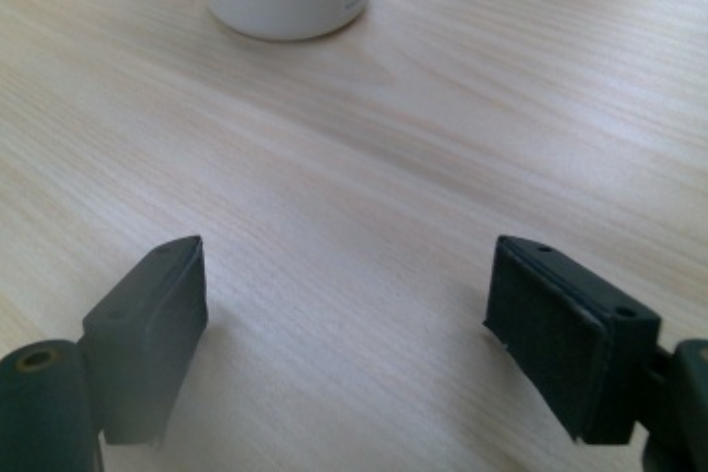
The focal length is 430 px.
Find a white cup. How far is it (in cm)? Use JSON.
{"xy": [280, 20], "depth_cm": 15.7}
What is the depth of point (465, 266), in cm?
11.9
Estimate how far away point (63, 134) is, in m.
0.15
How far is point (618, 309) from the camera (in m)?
0.06
